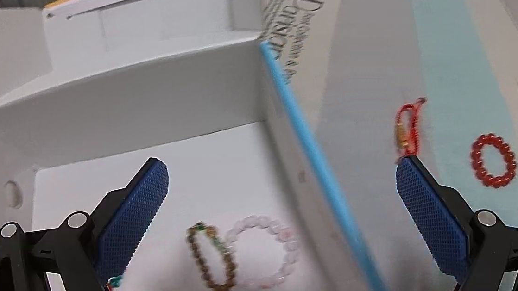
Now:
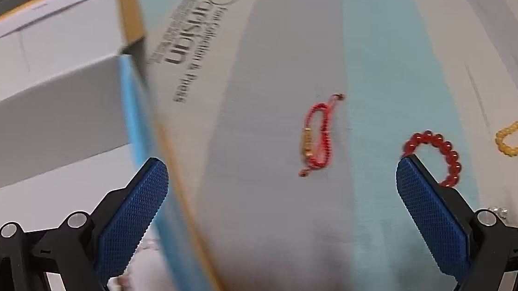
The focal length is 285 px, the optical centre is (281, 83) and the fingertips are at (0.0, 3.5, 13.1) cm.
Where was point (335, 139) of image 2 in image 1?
[421, 135]
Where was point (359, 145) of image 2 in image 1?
[440, 142]
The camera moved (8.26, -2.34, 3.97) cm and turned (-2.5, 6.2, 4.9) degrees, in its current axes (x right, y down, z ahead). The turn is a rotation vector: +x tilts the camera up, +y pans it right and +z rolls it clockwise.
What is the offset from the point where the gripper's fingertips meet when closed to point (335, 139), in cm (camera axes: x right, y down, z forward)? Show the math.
In image 1: (421, 135)
Lens distortion: too large to triangulate
Depth ≈ 29.2 cm
Right of the camera ≈ 5.7 cm
Down from the camera ≈ 5.9 cm
Offset = (right, down, depth) - fingertips = (5.7, 5.9, 29.2) - (0.0, 3.5, 13.1) = (5.7, 2.4, 16.1) cm
Between the fingers? no
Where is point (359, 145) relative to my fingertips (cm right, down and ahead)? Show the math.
In image 1: (440, 142)
Lens distortion: too large to triangulate
Depth ≈ 28.7 cm
Right of the camera ≈ 8.2 cm
Down from the camera ≈ 6.6 cm
Offset = (right, down, depth) - fingertips = (8.2, 6.6, 28.7) - (0.0, 3.5, 13.1) = (8.2, 3.1, 15.6) cm
Between the fingers? no
